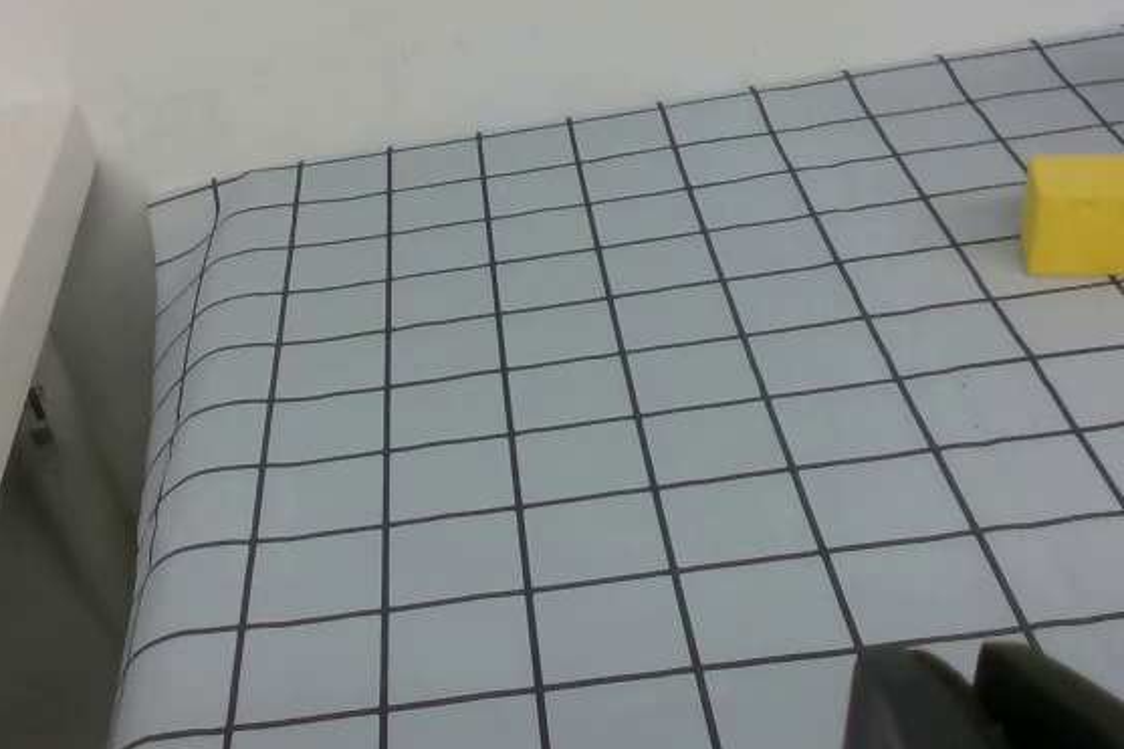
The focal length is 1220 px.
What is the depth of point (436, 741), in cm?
40.4
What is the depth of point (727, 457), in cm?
49.4
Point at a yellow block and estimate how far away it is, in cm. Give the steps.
Pixel: (1072, 225)
Edges: (1072, 156), (1072, 275)
Apparent size = 275 - 156 = 119 px
Actual size ~ 5.3 cm
Depth = focal length * actual size / apparent size = 1220 * 5.3 / 119 = 54.3 cm
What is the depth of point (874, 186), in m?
0.643
